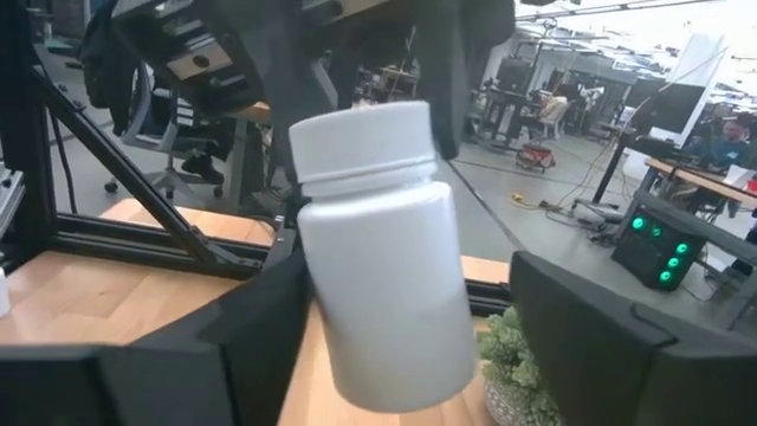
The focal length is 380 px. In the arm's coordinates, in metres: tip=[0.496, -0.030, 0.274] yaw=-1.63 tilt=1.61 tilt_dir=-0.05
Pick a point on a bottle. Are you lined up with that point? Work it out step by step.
Bottle: pixel (379, 260)
Spot straight below the gripper: below the image
Gap right in the image ≈ -0.013 m
Gap up in the image ≈ -0.018 m (measured in the arm's xy plane; from this camera angle, the point appears above the landing spot)
Image right, in the arm's axes = (cos(yaw), sin(yaw)) = (cos(-1.63), sin(-1.63)) = (-0.059, -0.998)
Image up, in the arm's axes = (-sin(yaw), cos(yaw)) = (0.998, -0.059)
Move = gap right · image right + gap up · image up = -0.013 · (-0.059, -0.998) + (-0.018) · (0.998, -0.059) = (-0.017, 0.014) m
Target = tip + move = (0.496, -0.030) + (-0.017, 0.014) = (0.479, -0.016) m
Distance to move = √((-0.017)² + 0.014²) = 0.022 m
Lined up (within 0.02 m)? 0.022 ≥ 0.02, so no
